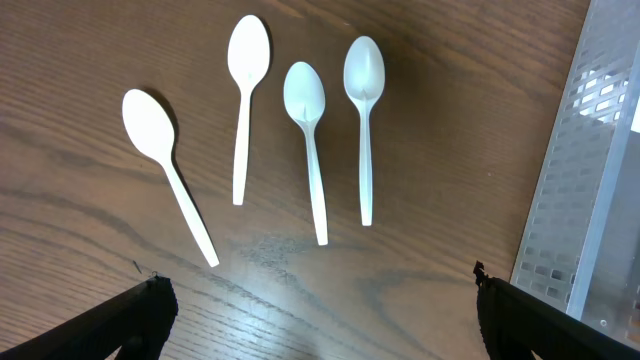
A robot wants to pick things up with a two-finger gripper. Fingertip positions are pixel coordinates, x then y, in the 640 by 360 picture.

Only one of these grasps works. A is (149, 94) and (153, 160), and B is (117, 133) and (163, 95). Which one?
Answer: B

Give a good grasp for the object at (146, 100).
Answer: [[123, 146], [179, 108]]

